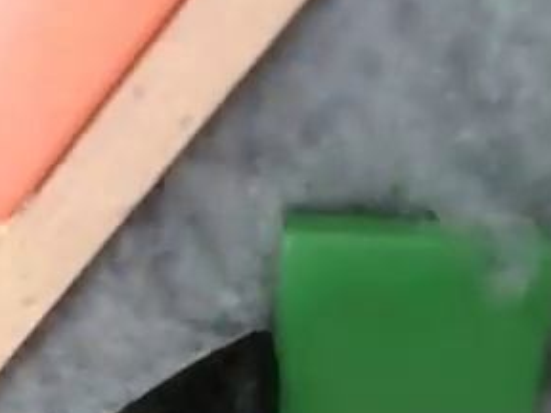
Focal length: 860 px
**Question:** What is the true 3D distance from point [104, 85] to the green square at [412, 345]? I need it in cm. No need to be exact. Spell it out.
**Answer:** Five centimetres.

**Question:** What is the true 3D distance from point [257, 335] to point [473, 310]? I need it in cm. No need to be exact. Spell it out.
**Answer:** Three centimetres.

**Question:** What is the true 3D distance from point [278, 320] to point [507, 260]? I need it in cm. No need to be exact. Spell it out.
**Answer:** Three centimetres.

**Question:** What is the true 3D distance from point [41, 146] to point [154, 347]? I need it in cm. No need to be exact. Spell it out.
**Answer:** Four centimetres.

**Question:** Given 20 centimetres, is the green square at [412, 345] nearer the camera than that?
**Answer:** Yep.

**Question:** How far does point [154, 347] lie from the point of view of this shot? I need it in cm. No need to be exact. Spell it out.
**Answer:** Twelve centimetres.

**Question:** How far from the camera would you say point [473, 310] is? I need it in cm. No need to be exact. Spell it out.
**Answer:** Eleven centimetres.

